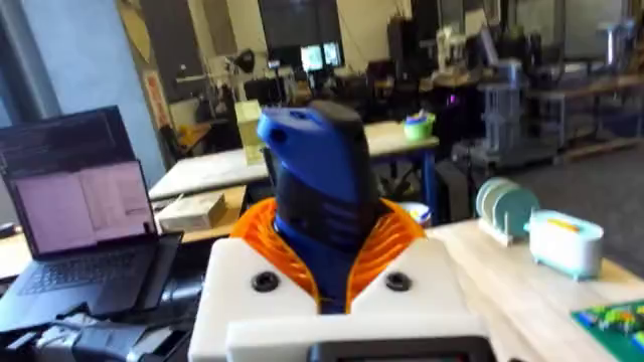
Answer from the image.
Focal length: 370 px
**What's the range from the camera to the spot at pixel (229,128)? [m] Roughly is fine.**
The distance between the lens and the spot at pixel (229,128) is 3.50 metres.

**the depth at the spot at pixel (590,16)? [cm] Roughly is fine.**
From the lens, the spot at pixel (590,16) is about 249 centimetres away.

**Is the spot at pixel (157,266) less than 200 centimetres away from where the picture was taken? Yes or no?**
Yes.

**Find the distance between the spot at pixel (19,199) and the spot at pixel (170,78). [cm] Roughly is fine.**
Going straight from the spot at pixel (19,199) to the spot at pixel (170,78) covers 293 centimetres.

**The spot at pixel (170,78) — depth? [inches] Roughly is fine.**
Along the camera's viewing axis, the spot at pixel (170,78) is 142 inches out.

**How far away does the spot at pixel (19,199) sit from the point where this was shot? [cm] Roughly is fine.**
The spot at pixel (19,199) is at a depth of 95 centimetres.

